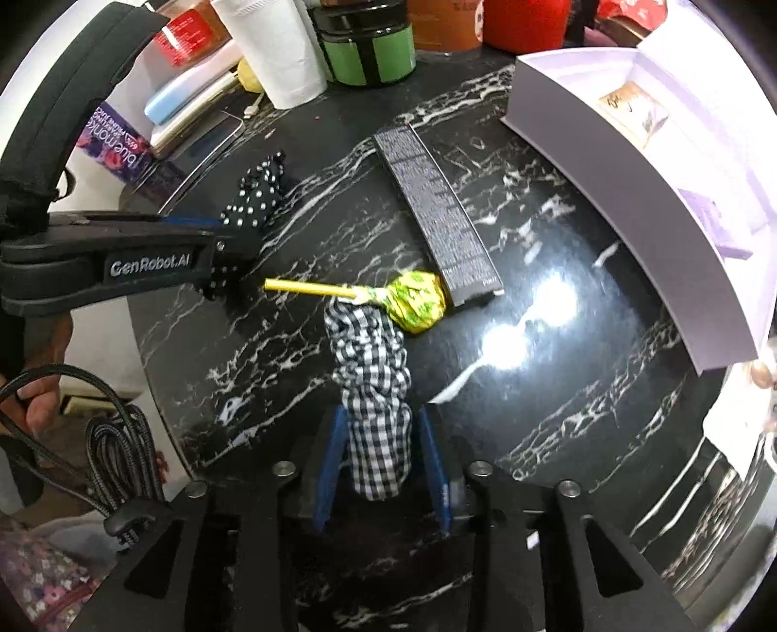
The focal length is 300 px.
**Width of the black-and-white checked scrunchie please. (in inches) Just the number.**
1.1

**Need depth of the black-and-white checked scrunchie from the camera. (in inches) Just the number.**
4.8

